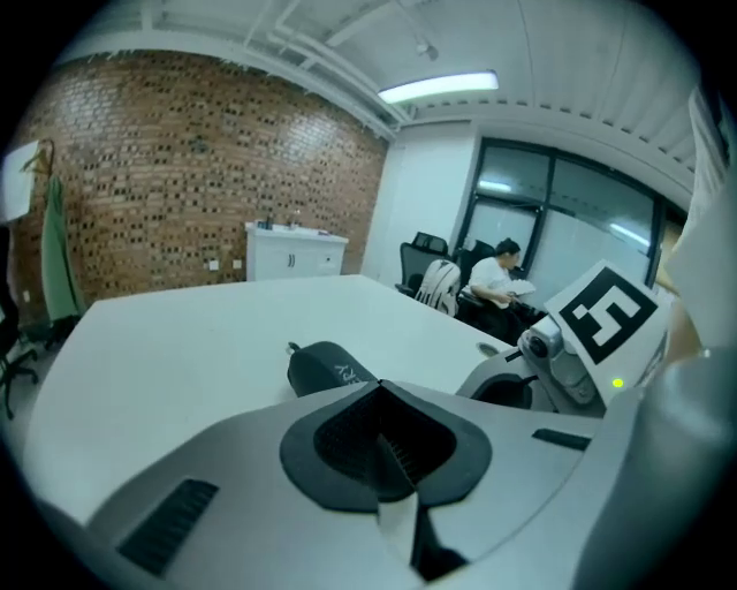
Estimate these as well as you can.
Operator: Let me know the depth of the spot at (370, 236).
Robot: 2.66 metres.
Operator: From where this photo was taken, how far away is the spot at (408, 362)?
Robot: 0.27 metres.
Operator: How much distance separates the camera from the spot at (297, 252)?
Robot: 1.53 metres.
Operator: Which is farther from the spot the photo was taken from, the spot at (363, 188) or the spot at (417, 371)?
Robot: The spot at (363, 188).
Operator: Please determine how far apart the spot at (433, 382) and the spot at (363, 188) are.
Robot: 2.63 metres.
Operator: What is the distance between the spot at (417, 371) and the spot at (370, 236), measured point to point?
Robot: 2.62 metres.
Operator: What's the as-the-crow-flies distance from the spot at (408, 362) to the spot at (297, 252)?
Robot: 1.56 metres.
Operator: Check whether the distance from the camera to the spot at (433, 382) is below 0.51 metres. Yes or no?
Robot: Yes.
